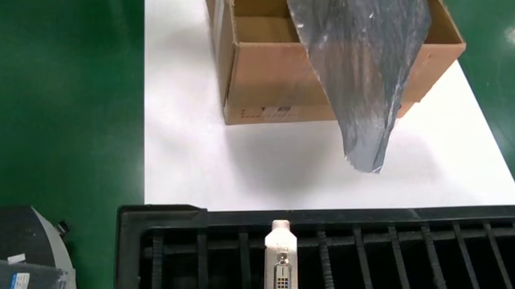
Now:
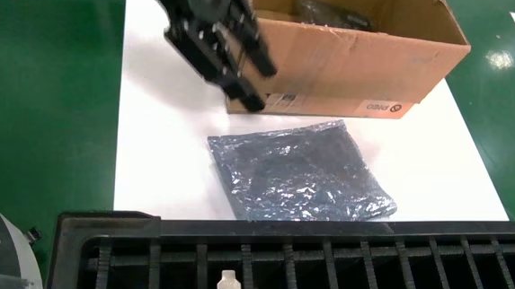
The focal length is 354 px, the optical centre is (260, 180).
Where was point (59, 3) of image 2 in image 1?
[74, 1]
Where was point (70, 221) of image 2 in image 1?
[128, 214]
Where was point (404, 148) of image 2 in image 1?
[424, 135]
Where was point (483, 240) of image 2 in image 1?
[504, 223]
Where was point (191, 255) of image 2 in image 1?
[234, 242]
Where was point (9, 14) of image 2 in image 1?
[27, 14]
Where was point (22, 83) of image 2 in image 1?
[43, 81]
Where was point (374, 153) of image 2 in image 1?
[395, 141]
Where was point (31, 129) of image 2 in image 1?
[54, 126]
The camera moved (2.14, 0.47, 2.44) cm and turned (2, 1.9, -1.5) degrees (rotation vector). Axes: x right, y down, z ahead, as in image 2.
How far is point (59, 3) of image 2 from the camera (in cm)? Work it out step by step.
In image 1: (74, 1)
Lens distortion: small
Corrected for the turn = (74, 1) rotated by (-2, -1.9, 1.5) degrees = (67, 8)
Disparity in x = 67 - 59 = 8 px, too small to triangulate
Depth ≈ 150.8 cm
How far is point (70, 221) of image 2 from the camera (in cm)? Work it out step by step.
In image 1: (128, 214)
Lens distortion: small
Corrected for the turn = (128, 214) rotated by (-2, -1.9, 1.5) degrees = (113, 223)
Disparity in x = 113 - 70 = 43 px
Pixels from centre = 113 - 260 = -147 px
Depth = (focal length × move right - pixels from centre × move ahead) / disparity = (354 × 2.14 - (-147) × 2.44) / 43 = (757.56 - (-358.68)) / 43 = 1116.24 / 43 = 26.0 cm
